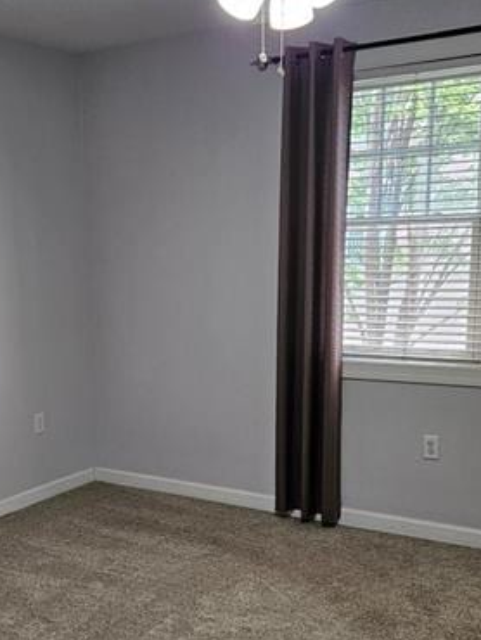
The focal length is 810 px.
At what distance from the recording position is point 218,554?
12.0ft

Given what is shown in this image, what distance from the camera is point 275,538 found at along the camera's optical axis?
3.86 metres

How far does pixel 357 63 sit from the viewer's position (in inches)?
154

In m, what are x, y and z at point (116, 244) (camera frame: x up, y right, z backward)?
(0.42, -0.71, -4.63)

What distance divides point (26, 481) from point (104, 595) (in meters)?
1.33

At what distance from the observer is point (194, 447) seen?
14.7 ft

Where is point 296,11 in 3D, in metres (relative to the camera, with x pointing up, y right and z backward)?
(0.81, 0.14, -2.27)

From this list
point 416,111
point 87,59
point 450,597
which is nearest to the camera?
point 450,597

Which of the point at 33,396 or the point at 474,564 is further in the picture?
the point at 33,396

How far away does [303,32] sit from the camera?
13.0 ft

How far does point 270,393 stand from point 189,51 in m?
1.81

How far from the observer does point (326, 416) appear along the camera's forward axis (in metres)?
3.96

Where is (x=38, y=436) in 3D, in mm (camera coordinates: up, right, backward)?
(-653, -1126, -4416)

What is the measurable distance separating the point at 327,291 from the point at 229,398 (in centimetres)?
84

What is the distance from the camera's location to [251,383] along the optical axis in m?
4.27

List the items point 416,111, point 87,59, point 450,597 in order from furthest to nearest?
point 87,59 > point 416,111 > point 450,597

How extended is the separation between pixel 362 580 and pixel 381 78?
224 cm

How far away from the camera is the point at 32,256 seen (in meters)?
4.33

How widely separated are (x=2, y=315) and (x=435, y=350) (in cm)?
216

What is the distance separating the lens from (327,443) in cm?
397

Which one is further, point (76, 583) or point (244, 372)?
point (244, 372)

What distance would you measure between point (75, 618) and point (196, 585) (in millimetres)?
557
